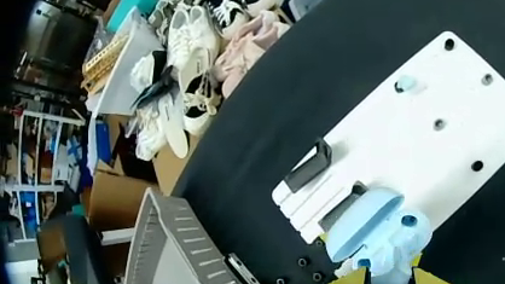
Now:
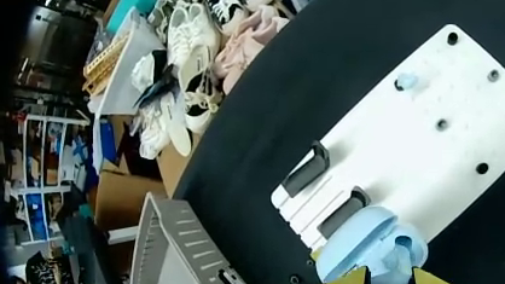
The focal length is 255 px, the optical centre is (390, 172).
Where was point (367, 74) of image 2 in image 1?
[368, 77]
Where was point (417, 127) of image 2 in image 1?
[415, 126]
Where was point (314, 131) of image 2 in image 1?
[316, 130]
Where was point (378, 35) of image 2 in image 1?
[379, 40]
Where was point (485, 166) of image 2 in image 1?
[480, 163]
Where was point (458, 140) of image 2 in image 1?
[454, 139]
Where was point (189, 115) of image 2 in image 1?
[187, 116]
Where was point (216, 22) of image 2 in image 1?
[217, 25]
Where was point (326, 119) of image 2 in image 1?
[328, 119]
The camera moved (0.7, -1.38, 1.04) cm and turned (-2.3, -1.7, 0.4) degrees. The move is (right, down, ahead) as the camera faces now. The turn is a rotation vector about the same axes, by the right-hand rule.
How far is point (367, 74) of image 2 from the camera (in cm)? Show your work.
Match in image 1: (368, 77)
Lens distortion: too large to triangulate
Depth by eye ≈ 27.4 cm
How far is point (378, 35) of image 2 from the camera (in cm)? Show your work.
Match in image 1: (379, 40)
Lens distortion: too large to triangulate
Depth by eye ≈ 27.2 cm
